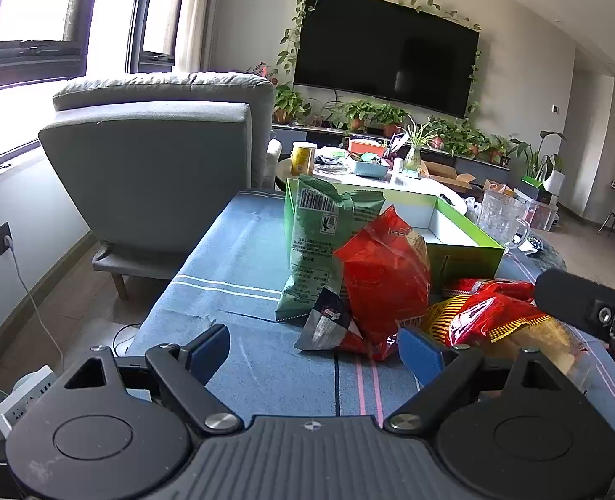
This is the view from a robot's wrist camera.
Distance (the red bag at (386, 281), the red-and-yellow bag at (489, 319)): 0.090 m.
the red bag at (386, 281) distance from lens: 0.250 m.
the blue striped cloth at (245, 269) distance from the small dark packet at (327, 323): 0.147 m.
